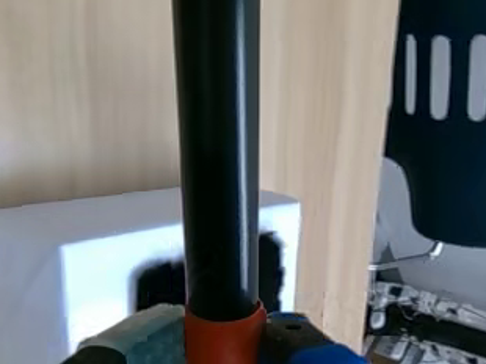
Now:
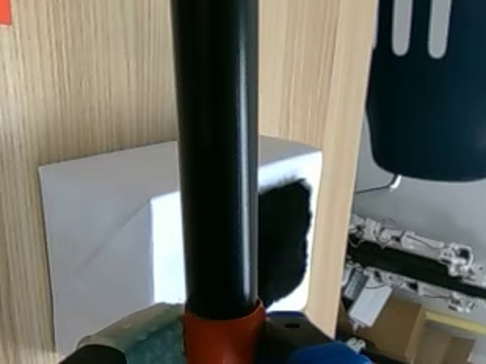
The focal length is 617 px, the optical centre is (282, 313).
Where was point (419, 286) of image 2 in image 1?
[478, 361]
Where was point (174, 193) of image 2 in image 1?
[91, 240]
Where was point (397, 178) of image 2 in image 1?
[438, 245]
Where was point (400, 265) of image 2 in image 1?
[458, 339]
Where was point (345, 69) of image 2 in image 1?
[355, 126]
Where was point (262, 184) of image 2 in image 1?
hidden
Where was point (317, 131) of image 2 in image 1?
[322, 189]
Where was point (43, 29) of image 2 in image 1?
out of view
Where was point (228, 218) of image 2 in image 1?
on the gripper
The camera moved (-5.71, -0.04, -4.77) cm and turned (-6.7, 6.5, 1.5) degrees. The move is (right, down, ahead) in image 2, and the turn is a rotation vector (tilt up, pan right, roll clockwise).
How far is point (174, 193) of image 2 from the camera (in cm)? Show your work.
Match in image 1: (91, 240)
Lens distortion: small
Without the rotation = (91, 240) rotated by (6.7, -6.5, -1.5) degrees = (3, 167)
Disparity in x = 3 - 174 = -171 px
Pixels from centre = 3 - 282 = -279 px
Depth = (focal length · move right - pixels from centre · move ahead) / disparity = (617 · (-5.71) - (-279) · (-4.77)) / (-171) = (-3523.07 - 1330.83) / (-171) = -4853.9 / (-171) = 28.4 cm
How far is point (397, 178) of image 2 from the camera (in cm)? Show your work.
Match in image 1: (438, 245)
Lens distortion: small
Without the rotation = (438, 245) rotated by (6.7, -6.5, -1.5) degrees = (365, 170)
Disparity in x = 365 - 397 = -32 px
Pixels from centre = 365 - 282 = 83 px
Depth = (focal length · move right - pixels from centre · move ahead) / disparity = (617 · (-5.71) - 83 · (-4.77)) / (-32) = (-3523.07 - (-395.91)) / (-32) = -3127.16 / (-32) = 97.7 cm
